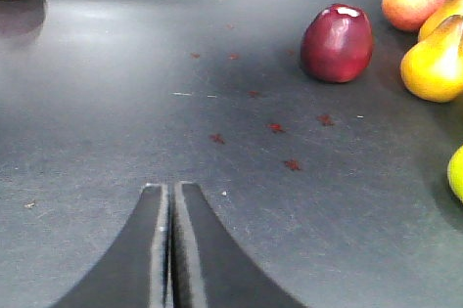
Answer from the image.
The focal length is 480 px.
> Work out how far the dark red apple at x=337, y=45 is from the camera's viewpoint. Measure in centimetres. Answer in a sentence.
Relative to the camera, the dark red apple at x=337, y=45 sits at a depth of 52.5 cm.
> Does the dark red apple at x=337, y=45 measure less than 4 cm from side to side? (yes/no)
No
